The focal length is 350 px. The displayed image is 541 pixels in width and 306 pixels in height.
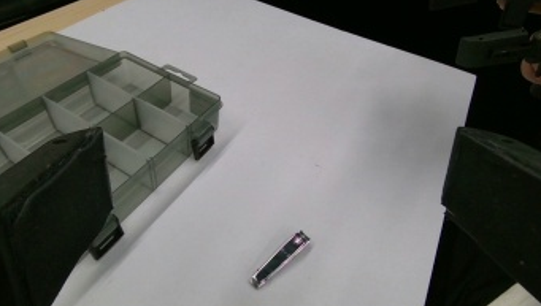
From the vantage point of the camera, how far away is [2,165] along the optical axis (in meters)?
0.285

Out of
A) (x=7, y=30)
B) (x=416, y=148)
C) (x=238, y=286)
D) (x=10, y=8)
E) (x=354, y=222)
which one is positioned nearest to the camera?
(x=238, y=286)

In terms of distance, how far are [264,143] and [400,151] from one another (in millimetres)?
146

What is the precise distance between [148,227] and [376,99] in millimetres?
303

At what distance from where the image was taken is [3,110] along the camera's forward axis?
313 mm

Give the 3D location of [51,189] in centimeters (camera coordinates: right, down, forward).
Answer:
(-4.2, 0.7, 6.5)

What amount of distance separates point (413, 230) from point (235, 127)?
0.636 ft

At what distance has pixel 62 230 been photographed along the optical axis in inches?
2.73

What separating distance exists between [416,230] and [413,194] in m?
0.040

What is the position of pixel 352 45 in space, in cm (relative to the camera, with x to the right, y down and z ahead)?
(12.2, -16.1, 51.2)

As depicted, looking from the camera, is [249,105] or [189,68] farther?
[189,68]

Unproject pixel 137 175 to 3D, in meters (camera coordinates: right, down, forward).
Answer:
(-0.100, 0.017, 0.255)

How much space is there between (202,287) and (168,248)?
4.1cm

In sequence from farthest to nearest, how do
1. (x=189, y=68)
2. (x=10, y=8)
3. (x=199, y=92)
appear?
1. (x=10, y=8)
2. (x=189, y=68)
3. (x=199, y=92)

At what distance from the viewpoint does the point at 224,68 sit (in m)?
0.428

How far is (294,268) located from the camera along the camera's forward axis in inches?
10.47

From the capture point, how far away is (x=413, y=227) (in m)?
0.308

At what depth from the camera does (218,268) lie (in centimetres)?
25.7

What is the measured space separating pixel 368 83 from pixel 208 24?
245 millimetres

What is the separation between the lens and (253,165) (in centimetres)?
32.9

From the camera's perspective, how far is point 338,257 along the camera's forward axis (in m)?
0.278

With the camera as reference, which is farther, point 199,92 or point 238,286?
point 199,92

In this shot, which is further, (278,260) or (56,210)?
(278,260)
